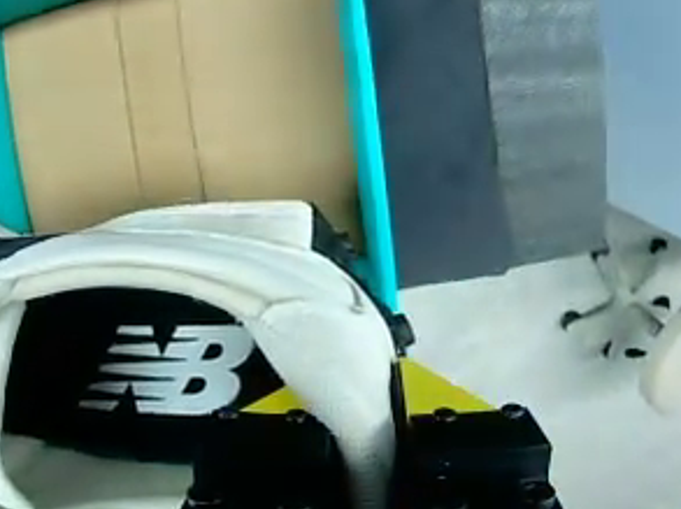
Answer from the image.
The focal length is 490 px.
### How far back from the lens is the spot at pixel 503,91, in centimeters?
Approximately 43.1cm.

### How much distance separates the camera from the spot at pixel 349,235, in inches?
Its depth is about 18.3in.

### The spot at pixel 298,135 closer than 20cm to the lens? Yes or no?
no

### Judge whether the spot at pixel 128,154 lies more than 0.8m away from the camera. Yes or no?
no

